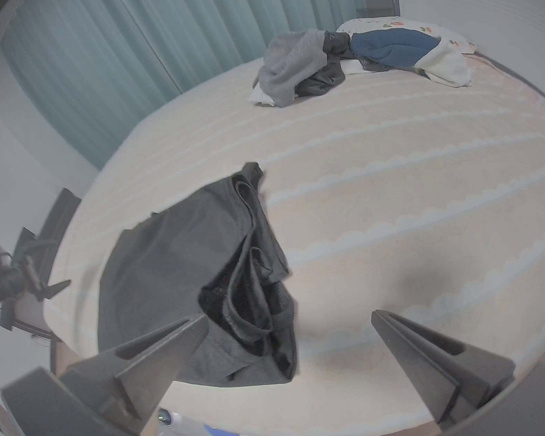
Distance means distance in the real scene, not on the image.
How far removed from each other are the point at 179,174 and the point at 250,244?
256 millimetres

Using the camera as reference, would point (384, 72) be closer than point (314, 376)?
No

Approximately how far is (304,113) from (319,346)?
0.333 m

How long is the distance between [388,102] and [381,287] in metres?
0.302

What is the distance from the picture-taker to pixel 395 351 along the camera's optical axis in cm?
5.8

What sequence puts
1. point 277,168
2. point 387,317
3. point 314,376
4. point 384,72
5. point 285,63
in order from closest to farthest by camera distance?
point 387,317, point 314,376, point 277,168, point 285,63, point 384,72

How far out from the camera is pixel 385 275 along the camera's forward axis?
0.402 ft

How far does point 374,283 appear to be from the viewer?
0.403ft

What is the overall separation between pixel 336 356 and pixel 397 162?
0.204 m

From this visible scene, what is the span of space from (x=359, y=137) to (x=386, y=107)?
102mm

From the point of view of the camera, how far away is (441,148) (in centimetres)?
16.0

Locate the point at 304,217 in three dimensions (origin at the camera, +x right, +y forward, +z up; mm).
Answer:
(33, 179, 0)

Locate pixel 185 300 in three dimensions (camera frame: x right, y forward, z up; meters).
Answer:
(-0.088, 0.161, -0.081)

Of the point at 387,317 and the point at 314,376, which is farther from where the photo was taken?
the point at 314,376

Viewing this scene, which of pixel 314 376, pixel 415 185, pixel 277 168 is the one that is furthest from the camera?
pixel 277 168

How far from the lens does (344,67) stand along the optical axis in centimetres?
34.8

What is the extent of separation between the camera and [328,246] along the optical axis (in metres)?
0.155

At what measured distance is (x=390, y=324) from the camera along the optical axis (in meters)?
0.066

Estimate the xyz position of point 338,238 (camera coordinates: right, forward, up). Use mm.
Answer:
(59, 155, -18)

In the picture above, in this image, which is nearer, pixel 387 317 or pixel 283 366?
pixel 387 317

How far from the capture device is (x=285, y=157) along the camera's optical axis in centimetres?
24.0

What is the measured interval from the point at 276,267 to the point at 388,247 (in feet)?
0.324

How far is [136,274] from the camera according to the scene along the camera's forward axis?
0.208 meters
